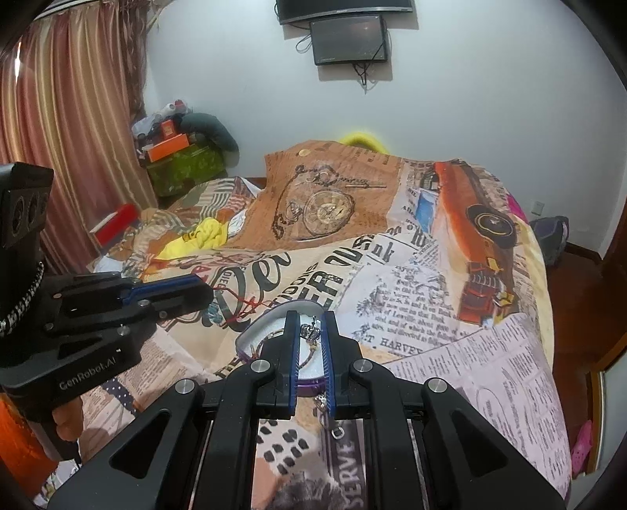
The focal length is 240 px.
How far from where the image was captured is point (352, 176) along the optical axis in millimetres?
591

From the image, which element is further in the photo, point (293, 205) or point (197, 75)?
point (197, 75)

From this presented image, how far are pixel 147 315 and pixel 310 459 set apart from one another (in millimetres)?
163

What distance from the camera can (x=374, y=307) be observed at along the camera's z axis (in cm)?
27.9

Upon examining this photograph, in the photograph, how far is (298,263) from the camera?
387mm

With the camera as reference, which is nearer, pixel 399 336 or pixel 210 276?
pixel 399 336

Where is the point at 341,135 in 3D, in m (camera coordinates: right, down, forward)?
(0.214, -0.729, 1.292)

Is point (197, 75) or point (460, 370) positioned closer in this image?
point (460, 370)

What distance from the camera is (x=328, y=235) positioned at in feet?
1.724

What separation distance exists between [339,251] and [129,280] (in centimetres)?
28.8

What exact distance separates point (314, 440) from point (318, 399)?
42 mm

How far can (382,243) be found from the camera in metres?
0.394

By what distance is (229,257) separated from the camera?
0.467 m

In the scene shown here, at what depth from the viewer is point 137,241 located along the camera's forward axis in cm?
78.7

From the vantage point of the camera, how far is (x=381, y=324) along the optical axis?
0.851 ft

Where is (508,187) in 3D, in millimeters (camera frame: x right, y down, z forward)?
(1207, -426, 1016)

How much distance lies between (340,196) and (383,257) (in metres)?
0.272

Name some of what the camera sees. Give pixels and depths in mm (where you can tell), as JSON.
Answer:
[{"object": "red cord", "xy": [245, 308]}, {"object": "crown charm", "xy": [312, 332], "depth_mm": 239}]
